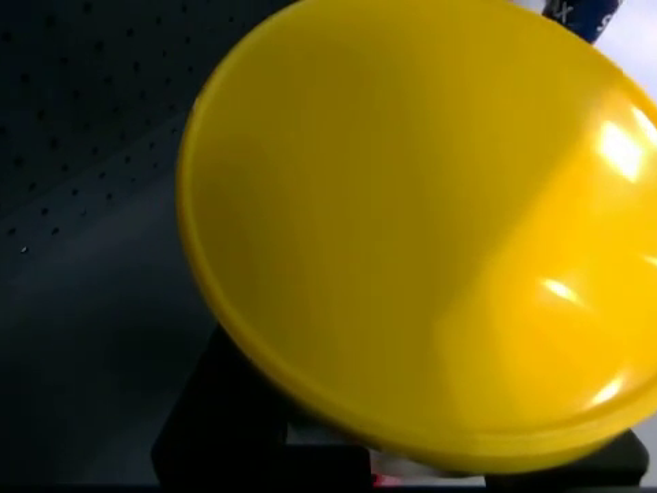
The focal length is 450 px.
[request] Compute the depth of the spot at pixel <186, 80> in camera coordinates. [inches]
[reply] Looks like 15.2 inches.
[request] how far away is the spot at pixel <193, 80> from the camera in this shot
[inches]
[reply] Somewhere near 15.5 inches.
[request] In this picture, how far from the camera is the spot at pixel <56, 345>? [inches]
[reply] Maybe 12.3 inches.
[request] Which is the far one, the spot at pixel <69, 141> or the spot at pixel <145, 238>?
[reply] The spot at pixel <145, 238> is the farther one.
